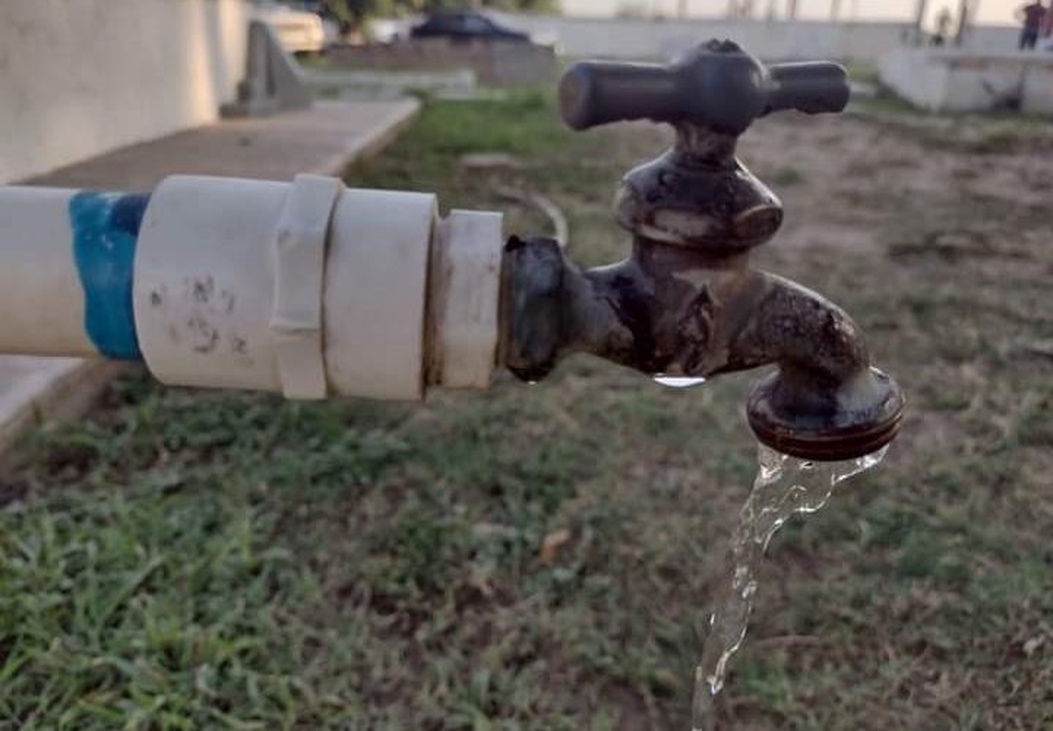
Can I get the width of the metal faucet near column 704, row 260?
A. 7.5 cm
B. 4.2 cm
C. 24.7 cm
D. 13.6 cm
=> A
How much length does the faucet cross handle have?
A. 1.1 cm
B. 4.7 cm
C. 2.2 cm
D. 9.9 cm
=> B
